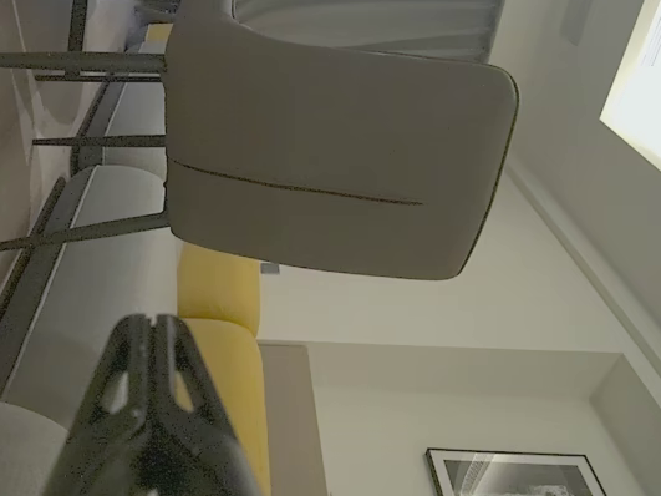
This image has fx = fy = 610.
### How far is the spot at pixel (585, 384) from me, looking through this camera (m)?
Its depth is about 3.019 metres.

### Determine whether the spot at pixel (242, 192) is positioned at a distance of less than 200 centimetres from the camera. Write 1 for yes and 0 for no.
1

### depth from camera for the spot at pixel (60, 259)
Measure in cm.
It's roughly 132.7 centimetres from the lens.

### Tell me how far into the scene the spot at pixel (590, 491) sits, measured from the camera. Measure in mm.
It's roughly 2634 millimetres from the lens.

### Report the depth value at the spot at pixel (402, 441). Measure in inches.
It's about 106.0 inches away.

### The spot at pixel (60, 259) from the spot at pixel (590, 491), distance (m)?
They're about 2.259 metres apart.

